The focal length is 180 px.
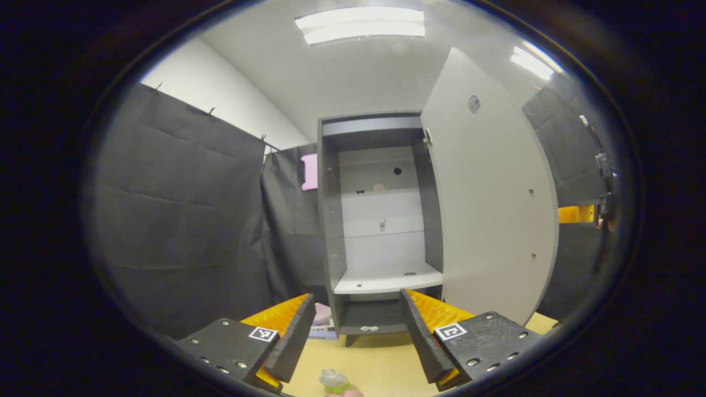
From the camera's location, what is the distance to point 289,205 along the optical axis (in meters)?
1.229

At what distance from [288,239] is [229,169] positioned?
72.3 cm

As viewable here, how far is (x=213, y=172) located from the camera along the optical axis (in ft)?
2.888

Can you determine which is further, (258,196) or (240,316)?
(258,196)

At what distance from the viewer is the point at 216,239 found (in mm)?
810

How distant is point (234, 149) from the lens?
108.9 cm

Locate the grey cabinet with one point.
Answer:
[380, 220]

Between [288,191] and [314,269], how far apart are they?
66.9 centimetres

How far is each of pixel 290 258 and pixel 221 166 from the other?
34.65 inches

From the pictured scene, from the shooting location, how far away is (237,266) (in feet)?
2.893

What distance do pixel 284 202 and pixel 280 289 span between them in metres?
0.757

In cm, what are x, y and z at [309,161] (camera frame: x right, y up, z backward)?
(-33.5, 35.4, -131.3)

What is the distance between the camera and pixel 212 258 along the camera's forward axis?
2.438 ft

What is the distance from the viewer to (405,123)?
1.365ft

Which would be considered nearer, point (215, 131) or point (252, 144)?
point (215, 131)

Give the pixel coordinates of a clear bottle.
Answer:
(332,379)

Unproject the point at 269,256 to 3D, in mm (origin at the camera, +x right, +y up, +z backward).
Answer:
(-601, -456, -1124)

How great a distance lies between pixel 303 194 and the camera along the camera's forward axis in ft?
4.102
